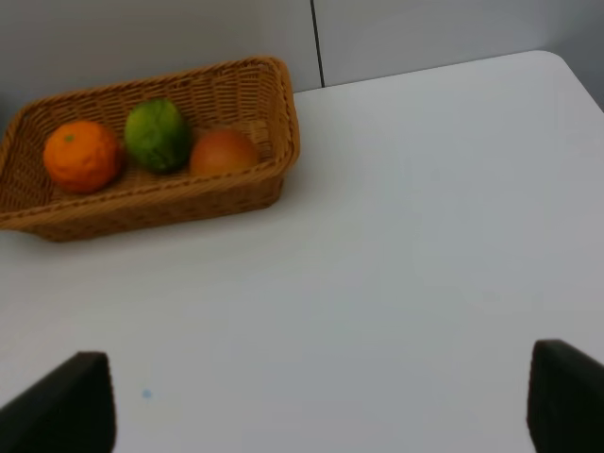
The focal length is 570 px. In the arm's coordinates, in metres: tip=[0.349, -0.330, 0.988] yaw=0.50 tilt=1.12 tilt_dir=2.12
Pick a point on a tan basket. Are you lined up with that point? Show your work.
Tan basket: at (142, 212)
Going straight down, the gripper lands: below the image
Error right in the image ≈ -0.177 m
Error up in the image ≈ 0.303 m
Image right, in the arm's axes = (cos(yaw), sin(yaw)) = (cos(0.50), sin(0.50)) = (0.878, 0.479)
Image up, in the arm's axes = (-sin(yaw), cos(yaw)) = (-0.479, 0.878)
Move = error right × image right + error up × image up = -0.177 × (0.878, 0.479) + 0.303 × (-0.479, 0.878) = (-0.301, 0.181) m
Target = tip + move = (0.349, -0.330) + (-0.301, 0.181) = (0.048, -0.149) m
Length of the move = √((-0.301)² + 0.181²) = 0.351 m
Lined up (within 0.02 m)? 0.351 ≥ 0.02, so no
